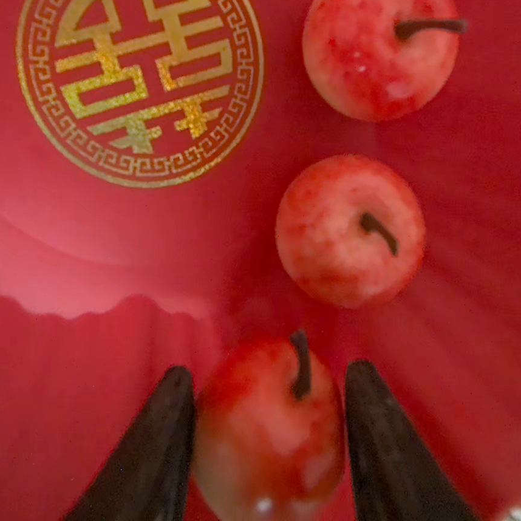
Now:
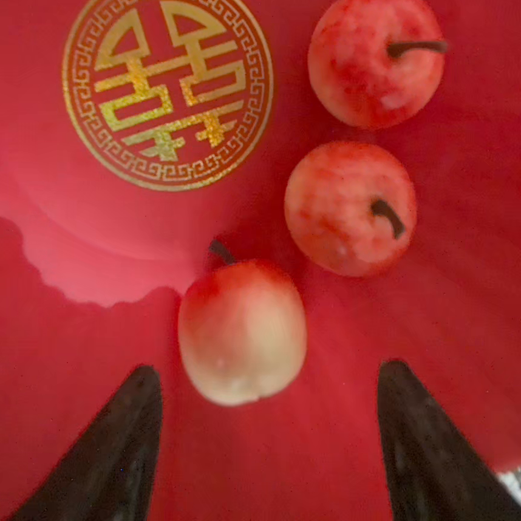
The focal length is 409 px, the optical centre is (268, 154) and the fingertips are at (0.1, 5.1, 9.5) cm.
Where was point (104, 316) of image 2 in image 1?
[69, 328]
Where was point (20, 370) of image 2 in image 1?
out of view
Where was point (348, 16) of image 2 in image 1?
out of view
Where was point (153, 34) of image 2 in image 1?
[124, 6]
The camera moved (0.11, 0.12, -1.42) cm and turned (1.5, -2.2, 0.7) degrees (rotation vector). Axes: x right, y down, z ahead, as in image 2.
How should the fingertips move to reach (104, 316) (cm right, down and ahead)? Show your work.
Same point in image 1: (69, 328)
Lens distortion: small
With the camera's turn undone = (69, 328) rotated by (-1.5, 2.2, -0.7) degrees = (88, 340)
Disparity in y = 340 - 316 = 24 px
Pixels from centre = 340 - 154 = 186 px
Depth = (focal length * move down - pixels from centre * move ahead) / disparity = (409 * 0.12 - 186 * (-1.42)) / 24 = (49.08 - (-264.12)) / 24 = 313.2 / 24 = 13.0 cm
Right of the camera: about -5.2 cm
Down from the camera: about 4.8 cm
From the fingertips = (right, down, depth) - fingertips = (-5.2, 4.8, 13.0) - (0.1, 5.1, 9.5) = (-5.3, -0.3, 3.5) cm
Would the fingertips close on that exact spot? no
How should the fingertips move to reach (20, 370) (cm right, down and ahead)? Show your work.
Same point in image 1: out of view, so can't triangulate
Estimated depth: about 10.8 cm
Right of the camera: about -6.6 cm
Down from the camera: about 5.3 cm
From the fingertips = (right, down, depth) - fingertips = (-6.6, 5.3, 10.8) - (0.1, 5.1, 9.5) = (-6.7, 0.2, 1.3) cm
Would the fingertips close on that exact spot? no
